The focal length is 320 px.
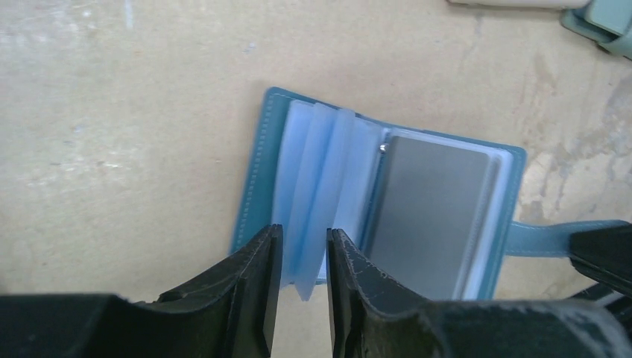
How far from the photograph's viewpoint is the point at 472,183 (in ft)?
0.57

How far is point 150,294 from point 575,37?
0.34m

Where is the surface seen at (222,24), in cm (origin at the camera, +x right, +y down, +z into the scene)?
(-5.0, -8.0, 16.3)

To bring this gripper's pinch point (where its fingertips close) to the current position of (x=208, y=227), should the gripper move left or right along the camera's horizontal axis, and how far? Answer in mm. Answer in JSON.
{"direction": "left", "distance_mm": 53}

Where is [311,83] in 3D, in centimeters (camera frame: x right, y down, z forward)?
(-0.5, -5.5, 18.2)

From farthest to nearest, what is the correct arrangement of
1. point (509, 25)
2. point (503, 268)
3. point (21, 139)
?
1. point (503, 268)
2. point (509, 25)
3. point (21, 139)

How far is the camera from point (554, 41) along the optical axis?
0.23 m

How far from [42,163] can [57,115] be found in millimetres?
24

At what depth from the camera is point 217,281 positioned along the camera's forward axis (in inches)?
3.24

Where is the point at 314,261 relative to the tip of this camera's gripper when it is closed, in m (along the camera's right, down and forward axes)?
(0.004, 0.016, 0.014)

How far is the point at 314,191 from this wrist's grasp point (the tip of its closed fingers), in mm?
24

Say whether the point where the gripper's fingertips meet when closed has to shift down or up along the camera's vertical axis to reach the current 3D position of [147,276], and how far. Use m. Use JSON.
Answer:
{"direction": "down", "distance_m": 0.026}

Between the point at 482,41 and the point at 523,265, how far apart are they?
0.17 metres

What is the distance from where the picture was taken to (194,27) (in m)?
0.16

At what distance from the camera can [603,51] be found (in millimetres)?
250

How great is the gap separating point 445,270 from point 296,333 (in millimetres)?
98

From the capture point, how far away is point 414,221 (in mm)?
180

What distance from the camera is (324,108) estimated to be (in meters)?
0.16

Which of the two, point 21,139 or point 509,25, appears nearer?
point 21,139

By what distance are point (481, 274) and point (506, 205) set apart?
40mm

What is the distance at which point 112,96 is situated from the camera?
0.15m

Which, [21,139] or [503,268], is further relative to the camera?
[503,268]

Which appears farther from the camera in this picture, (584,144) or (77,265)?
(584,144)

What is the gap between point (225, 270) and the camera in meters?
0.09

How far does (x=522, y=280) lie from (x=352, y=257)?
0.734 ft

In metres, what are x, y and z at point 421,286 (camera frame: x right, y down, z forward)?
(0.057, 0.059, 0.180)

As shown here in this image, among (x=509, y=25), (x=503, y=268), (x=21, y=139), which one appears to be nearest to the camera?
(x=21, y=139)
